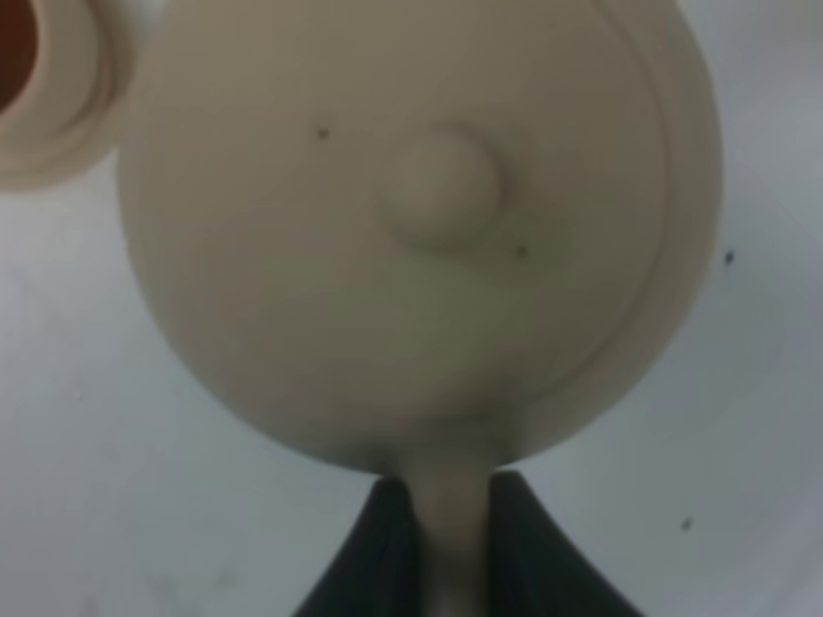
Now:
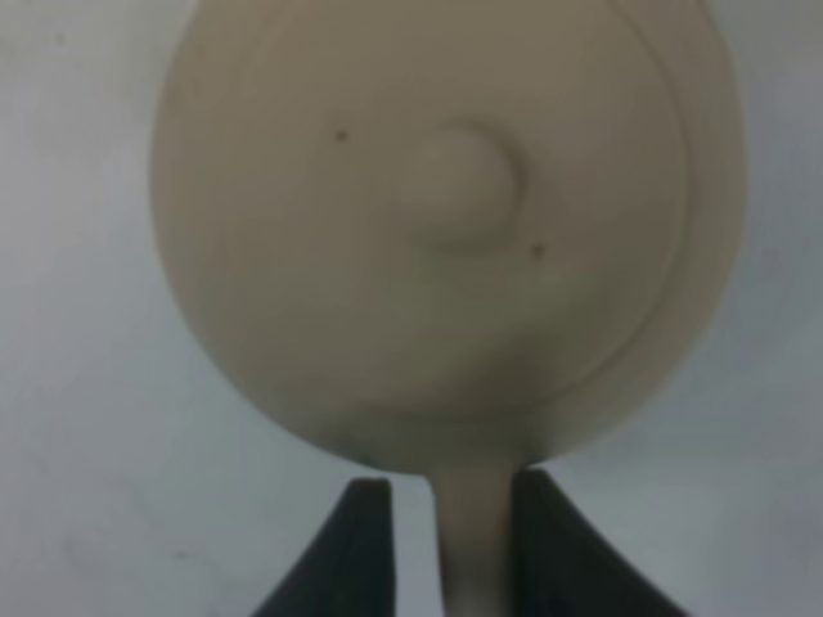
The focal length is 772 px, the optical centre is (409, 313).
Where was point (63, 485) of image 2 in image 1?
[123, 472]
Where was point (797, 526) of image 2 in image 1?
[639, 530]
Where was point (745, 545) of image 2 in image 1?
[603, 542]
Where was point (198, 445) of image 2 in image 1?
[229, 448]
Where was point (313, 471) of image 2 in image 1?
[310, 472]
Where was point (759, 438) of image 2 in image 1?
[616, 466]
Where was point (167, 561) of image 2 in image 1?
[193, 534]
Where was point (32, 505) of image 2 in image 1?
[97, 486]
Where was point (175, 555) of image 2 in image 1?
[199, 531]
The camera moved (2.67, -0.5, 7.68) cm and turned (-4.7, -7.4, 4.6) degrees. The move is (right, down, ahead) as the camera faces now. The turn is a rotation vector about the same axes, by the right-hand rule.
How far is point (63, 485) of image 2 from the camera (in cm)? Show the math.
In image 1: (123, 472)
Lens distortion: small
With the camera's turn undone = (123, 472) rotated by (4.7, 7.4, -4.6) degrees = (245, 420)
Parallax in x = 245 - 63 = 182 px
Pixels from centre = 245 - 409 = -164 px
Depth = (focal length * move right - pixels from centre * move ahead) / parallax = (772 * 2.67 - (-164) * 7.68) / 182 = (2061.24 - (-1259.52)) / 182 = 3320.76 / 182 = 18.2 cm
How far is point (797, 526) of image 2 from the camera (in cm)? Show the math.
In image 1: (639, 530)
Lens distortion: small
With the camera's turn undone = (639, 530) rotated by (4.7, 7.4, -4.6) degrees = (762, 448)
Parallax in y = 448 - 526 = -78 px
Pixels from centre = 448 - 313 = 135 px
Depth = (focal length * move down - pixels from centre * move ahead) / parallax = (772 * (-0.5) - 135 * 7.68) / (-78) = (-386 - 1036.8) / (-78) = -1422.8 / (-78) = 18.2 cm
